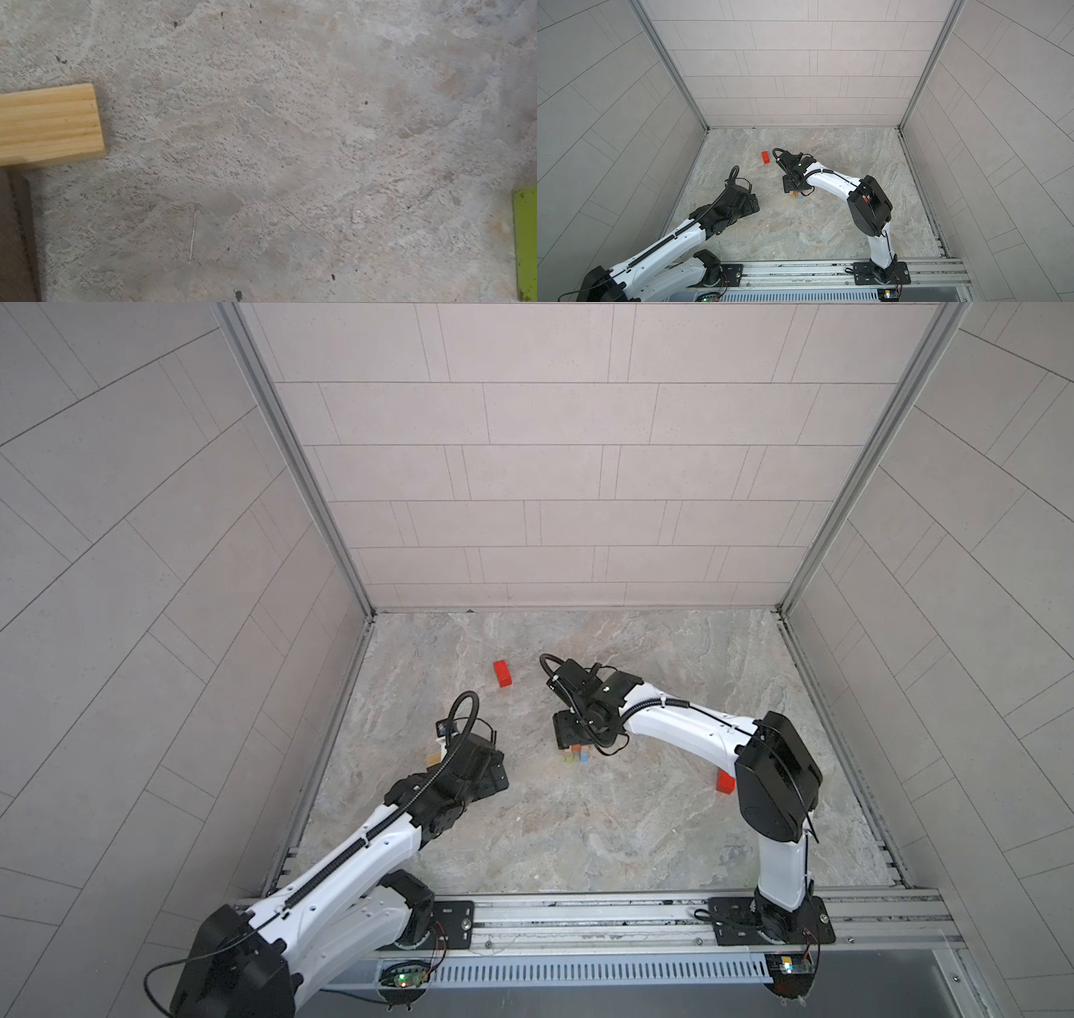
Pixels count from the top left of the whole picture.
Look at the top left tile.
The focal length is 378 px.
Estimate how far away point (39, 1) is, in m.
0.18
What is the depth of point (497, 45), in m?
0.23
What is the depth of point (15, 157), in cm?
15.6
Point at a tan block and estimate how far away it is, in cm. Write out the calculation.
Location: (23, 127)
Edge pixels: (19, 92), (28, 165)
Size in pixels = √((28 − 19)² + (165 − 92)²) = 74 px
Real size ≈ 3.0 cm
Depth = focal length × real size / size in pixels = 378 × 3.0 / 74 = 15.3 cm
